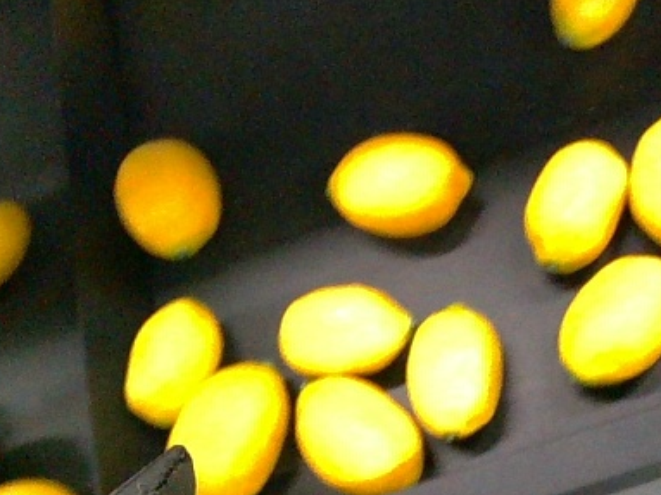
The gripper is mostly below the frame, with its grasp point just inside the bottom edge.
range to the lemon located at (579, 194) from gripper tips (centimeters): 31.2
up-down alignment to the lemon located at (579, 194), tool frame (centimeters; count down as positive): 6.1
